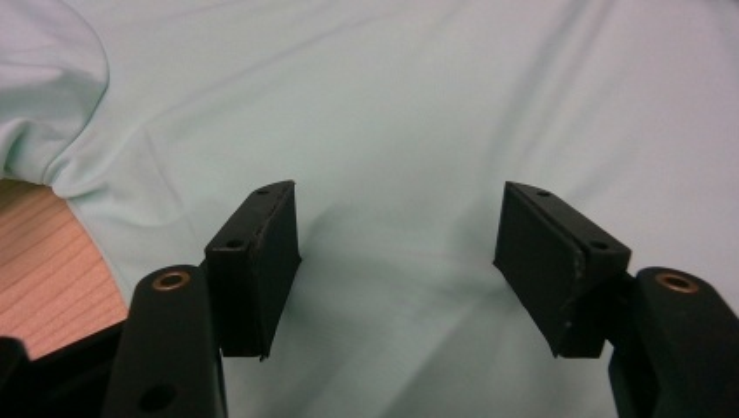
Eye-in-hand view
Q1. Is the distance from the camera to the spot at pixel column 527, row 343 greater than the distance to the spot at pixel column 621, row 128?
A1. No.

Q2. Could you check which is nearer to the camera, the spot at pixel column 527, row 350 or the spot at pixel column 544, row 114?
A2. spot at pixel column 527, row 350

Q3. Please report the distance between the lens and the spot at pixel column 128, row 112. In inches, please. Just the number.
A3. 5.2

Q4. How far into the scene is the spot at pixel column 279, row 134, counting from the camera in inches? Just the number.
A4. 5.1

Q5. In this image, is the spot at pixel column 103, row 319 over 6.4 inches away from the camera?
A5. No.

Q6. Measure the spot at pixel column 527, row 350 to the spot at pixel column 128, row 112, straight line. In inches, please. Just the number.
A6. 5.9

